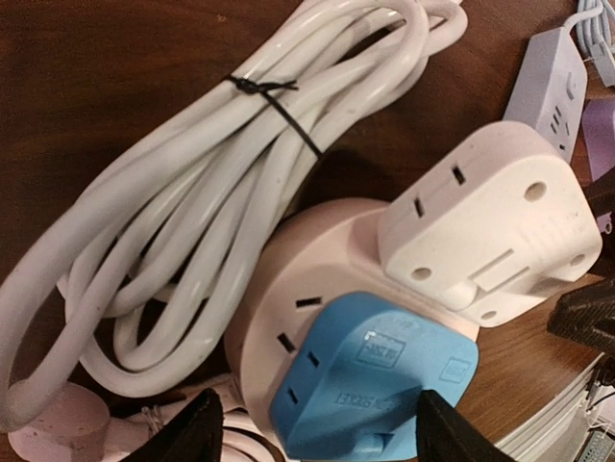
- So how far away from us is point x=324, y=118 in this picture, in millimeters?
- Approximately 84 mm.
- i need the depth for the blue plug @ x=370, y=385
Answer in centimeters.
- Its depth is about 8.1 cm.
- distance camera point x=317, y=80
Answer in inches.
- Close to 3.2 in.
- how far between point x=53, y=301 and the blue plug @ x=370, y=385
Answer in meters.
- About 0.105 m, straight-line.
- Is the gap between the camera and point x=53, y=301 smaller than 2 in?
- Nope.
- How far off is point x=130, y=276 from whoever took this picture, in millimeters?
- Its depth is about 79 mm.
